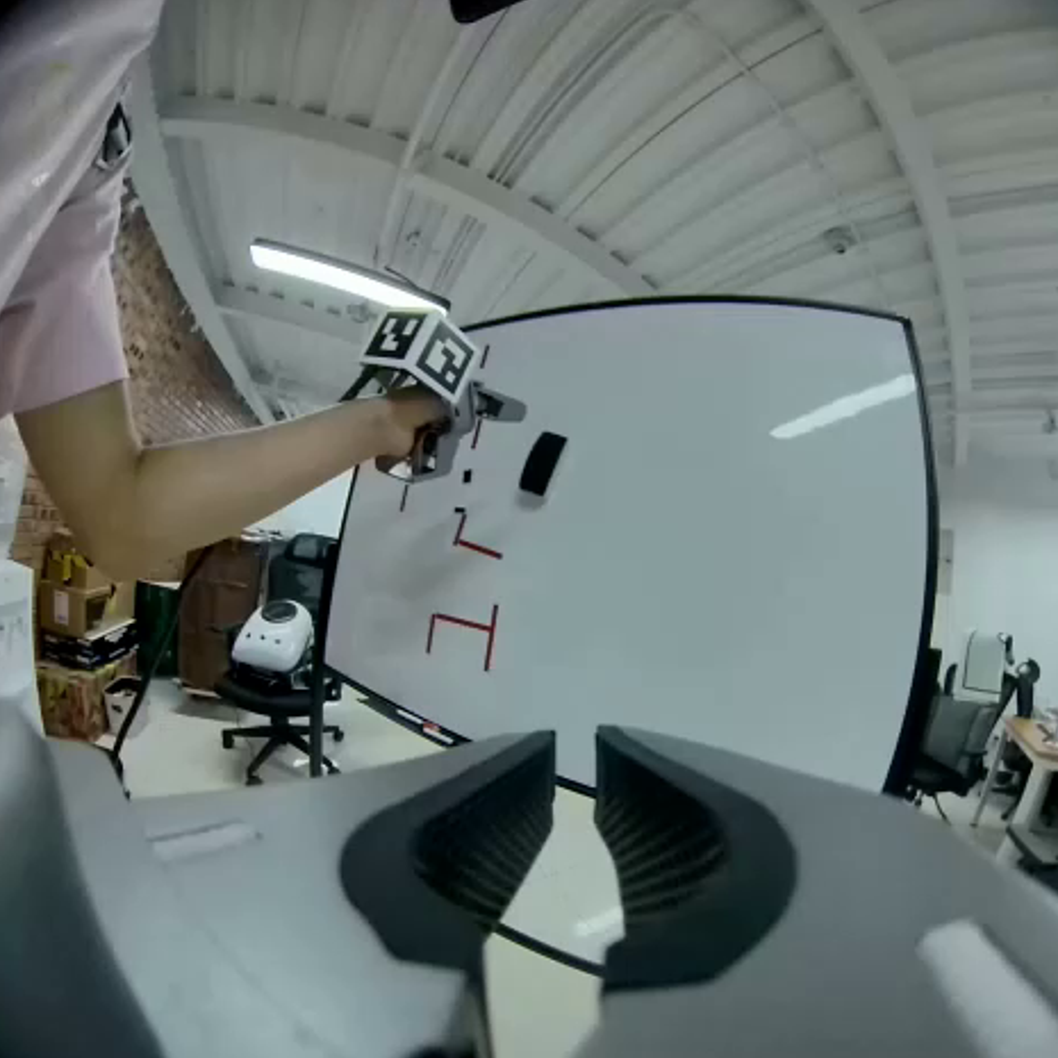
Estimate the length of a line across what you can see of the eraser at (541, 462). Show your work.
Real size ≈ 11.9 cm
Opposite edges: (528, 494), (553, 433)
Apparent size = √((553 - 528)² + (494 - 433)²) = 66 px
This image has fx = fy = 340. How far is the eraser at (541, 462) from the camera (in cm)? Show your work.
Distance from the camera = focal length × real size / apparent size = 340 × 11.9 / 66 = 61.3 cm
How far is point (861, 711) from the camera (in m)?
0.378
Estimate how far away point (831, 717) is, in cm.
39.2
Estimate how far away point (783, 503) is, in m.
0.453
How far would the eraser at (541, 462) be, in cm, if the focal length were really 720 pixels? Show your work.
Distance from the camera = focal length × real size / apparent size = 720 × 11.9 / 66 = 129.8 cm
